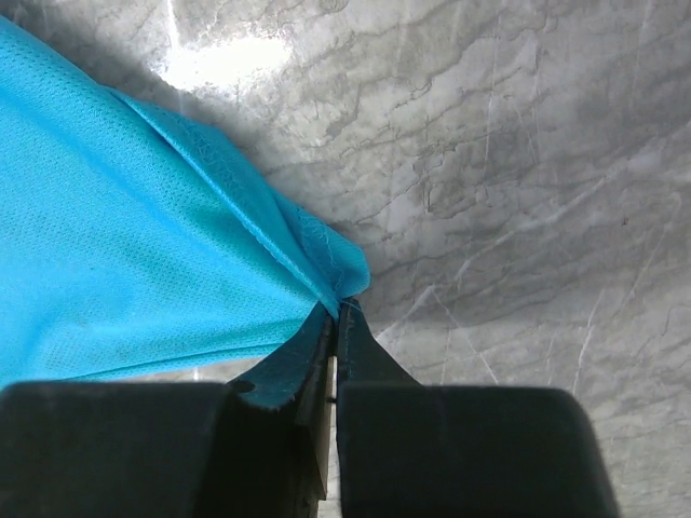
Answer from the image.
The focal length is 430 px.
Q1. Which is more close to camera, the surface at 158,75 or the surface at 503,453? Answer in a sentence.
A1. The nearer to the camera, of the surface at 158,75 and the surface at 503,453, is the surface at 503,453.

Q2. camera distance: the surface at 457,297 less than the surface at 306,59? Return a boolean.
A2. false

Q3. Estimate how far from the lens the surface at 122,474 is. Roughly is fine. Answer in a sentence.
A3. Seen from the camera, the surface at 122,474 lies at a depth of 3 cm.

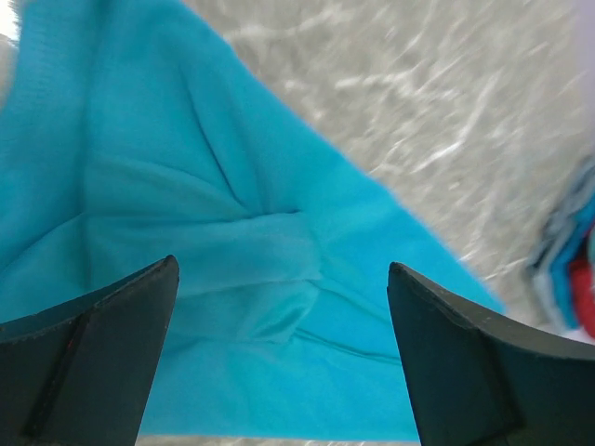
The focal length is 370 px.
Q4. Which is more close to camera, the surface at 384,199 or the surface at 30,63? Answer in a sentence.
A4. The nearer to the camera, of the surface at 384,199 and the surface at 30,63, is the surface at 30,63.

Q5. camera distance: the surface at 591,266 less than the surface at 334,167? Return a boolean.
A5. false

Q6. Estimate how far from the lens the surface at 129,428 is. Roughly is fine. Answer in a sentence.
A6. Seen from the camera, the surface at 129,428 lies at a depth of 11 cm.

